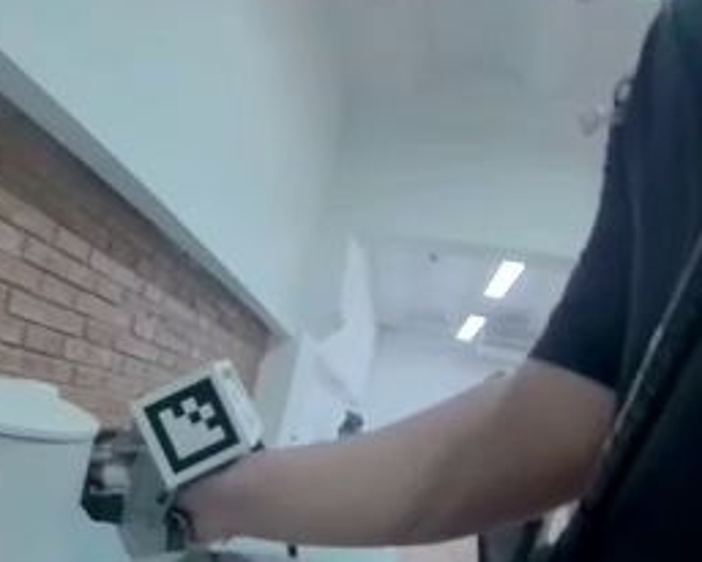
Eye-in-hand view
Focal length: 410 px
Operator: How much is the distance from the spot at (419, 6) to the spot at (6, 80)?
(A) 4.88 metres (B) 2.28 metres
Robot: (B)
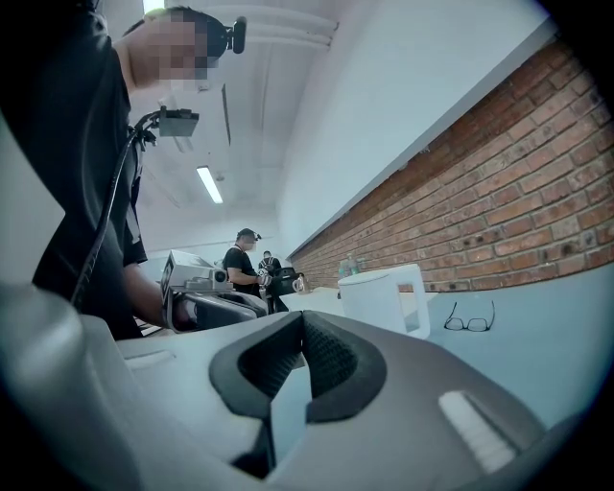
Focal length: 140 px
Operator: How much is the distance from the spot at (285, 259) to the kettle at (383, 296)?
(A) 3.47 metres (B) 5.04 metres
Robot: (A)
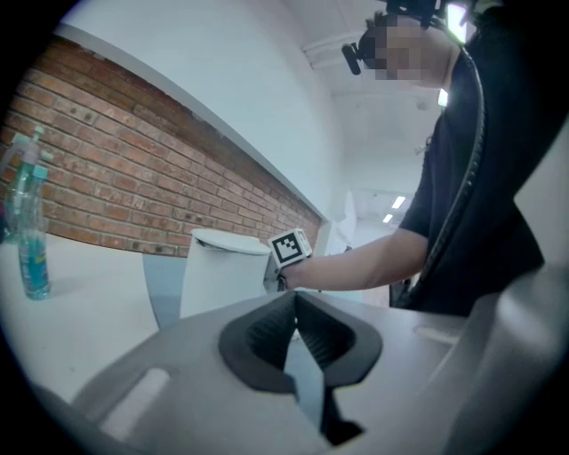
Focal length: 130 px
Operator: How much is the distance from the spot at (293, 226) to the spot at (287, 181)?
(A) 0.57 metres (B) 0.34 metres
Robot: (A)
